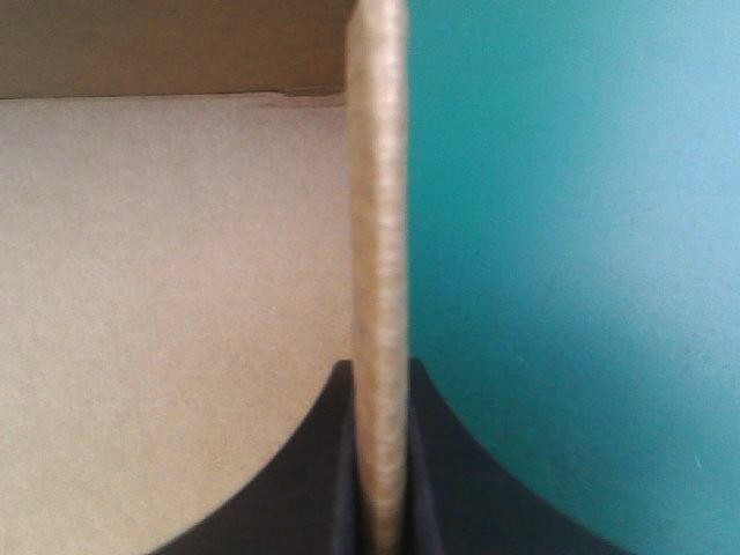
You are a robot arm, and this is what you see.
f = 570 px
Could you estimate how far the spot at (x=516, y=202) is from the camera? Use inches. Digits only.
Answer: 15.0
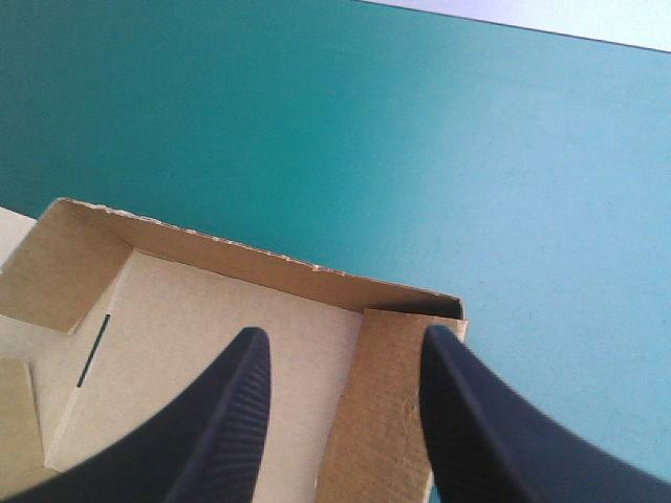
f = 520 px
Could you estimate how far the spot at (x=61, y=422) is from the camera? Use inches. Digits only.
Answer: 15.5
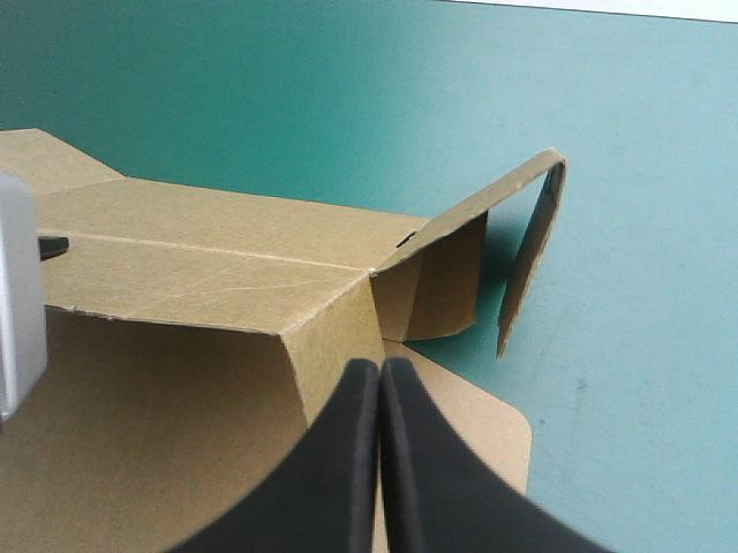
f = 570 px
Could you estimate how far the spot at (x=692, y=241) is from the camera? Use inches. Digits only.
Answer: 17.3
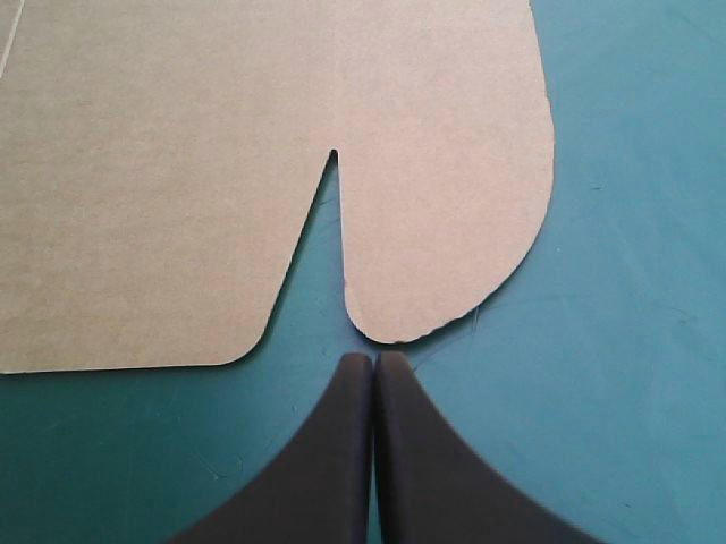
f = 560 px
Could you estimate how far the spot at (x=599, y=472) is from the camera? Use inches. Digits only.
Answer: 7.6
